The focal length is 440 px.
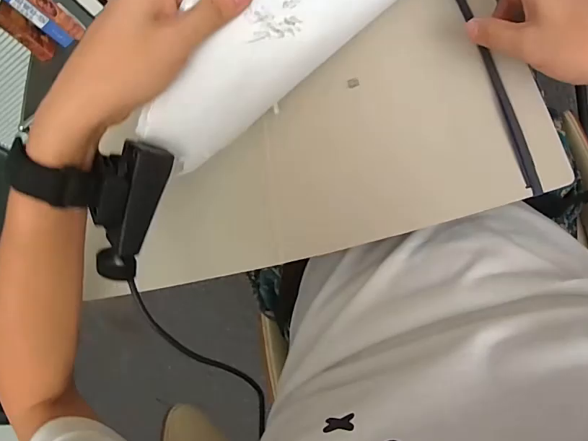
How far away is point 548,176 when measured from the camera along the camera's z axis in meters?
0.285

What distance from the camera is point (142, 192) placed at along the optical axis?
264 millimetres

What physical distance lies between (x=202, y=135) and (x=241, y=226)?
0.352 ft

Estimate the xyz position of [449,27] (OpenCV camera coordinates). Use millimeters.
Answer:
(139, -173, 355)

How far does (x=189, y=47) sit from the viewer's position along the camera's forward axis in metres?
0.232

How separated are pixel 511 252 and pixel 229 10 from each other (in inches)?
10.02

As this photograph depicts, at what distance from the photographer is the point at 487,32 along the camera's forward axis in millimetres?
266

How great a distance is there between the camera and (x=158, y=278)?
0.407 meters

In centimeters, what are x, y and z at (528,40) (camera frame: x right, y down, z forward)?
(14.9, -11.3, 23.7)

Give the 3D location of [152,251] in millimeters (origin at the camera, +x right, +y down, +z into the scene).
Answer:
(-138, 33, 418)

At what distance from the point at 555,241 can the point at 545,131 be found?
0.291ft

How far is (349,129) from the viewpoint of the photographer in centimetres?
36.6

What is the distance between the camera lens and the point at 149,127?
10.53 inches

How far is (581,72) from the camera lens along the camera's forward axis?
0.219 m

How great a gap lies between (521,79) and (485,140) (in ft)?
0.195

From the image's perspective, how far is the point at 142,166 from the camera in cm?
25.6
